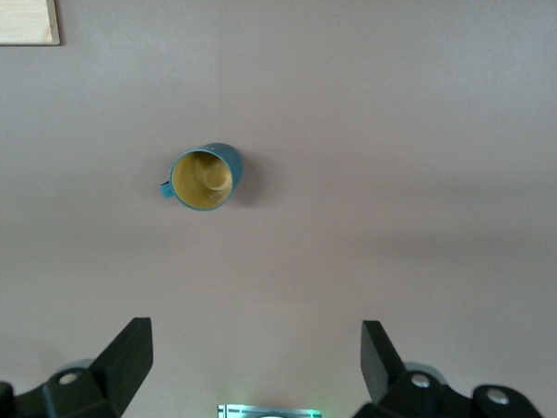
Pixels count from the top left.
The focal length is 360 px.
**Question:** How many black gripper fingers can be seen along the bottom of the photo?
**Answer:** Two

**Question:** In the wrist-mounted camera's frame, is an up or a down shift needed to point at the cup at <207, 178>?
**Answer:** In the camera picture, the vertical way to aim at the cup at <207, 178> is up.

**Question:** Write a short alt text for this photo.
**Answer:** A blue mug with a yellow inside sits on a plain pale surface, with a black robot gripper at the bottom edge.

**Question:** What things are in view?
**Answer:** A mug, two black gripper fingers, part of a pale wooden object, and part of a teal-edged object

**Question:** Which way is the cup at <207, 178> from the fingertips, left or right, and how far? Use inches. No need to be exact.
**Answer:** The lateral shift required before the jaws line up with the cup at <207, 178> is 4 inches left.

